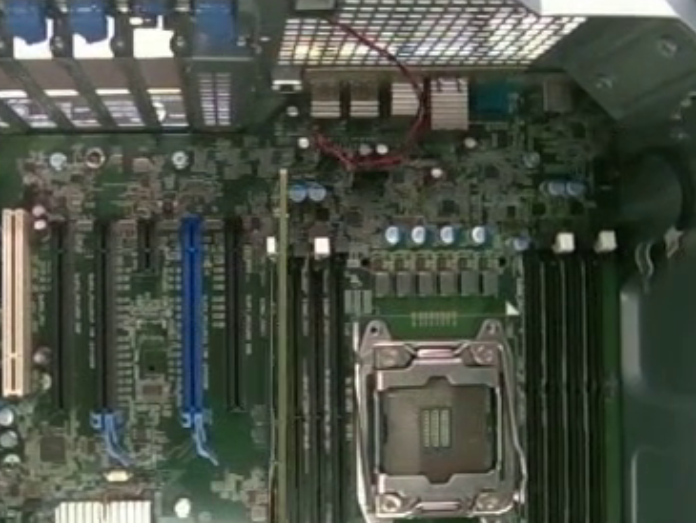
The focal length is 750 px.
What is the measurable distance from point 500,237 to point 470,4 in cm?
13.5

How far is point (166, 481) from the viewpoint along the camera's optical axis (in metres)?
0.346

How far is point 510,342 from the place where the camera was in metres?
0.377

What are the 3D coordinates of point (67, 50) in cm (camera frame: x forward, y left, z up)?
(24.7, 9.5, 7.2)

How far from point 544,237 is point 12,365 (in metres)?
0.260

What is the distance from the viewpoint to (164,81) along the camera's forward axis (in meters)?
0.279

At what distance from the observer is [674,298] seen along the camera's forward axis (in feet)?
1.145

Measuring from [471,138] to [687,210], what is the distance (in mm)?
97

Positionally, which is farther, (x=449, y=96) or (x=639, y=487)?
(x=639, y=487)

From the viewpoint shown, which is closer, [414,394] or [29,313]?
[29,313]

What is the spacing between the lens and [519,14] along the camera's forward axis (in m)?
0.283

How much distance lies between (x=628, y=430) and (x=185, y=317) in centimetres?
22.1

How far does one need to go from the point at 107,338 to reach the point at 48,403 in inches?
1.67

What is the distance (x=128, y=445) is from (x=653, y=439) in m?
0.243

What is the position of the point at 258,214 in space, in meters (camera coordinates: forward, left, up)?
(0.362, 0.044, 0.022)

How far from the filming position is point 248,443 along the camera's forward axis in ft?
1.159

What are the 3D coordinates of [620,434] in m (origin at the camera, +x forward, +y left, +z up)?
(0.382, -0.131, -0.084)

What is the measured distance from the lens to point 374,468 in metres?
0.360

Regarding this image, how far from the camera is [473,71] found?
1.134ft

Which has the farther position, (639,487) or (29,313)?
(639,487)

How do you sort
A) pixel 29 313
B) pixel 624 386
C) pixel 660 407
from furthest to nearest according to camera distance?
pixel 624 386, pixel 660 407, pixel 29 313

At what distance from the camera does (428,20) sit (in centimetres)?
28.5

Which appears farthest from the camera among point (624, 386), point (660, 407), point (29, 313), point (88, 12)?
point (624, 386)
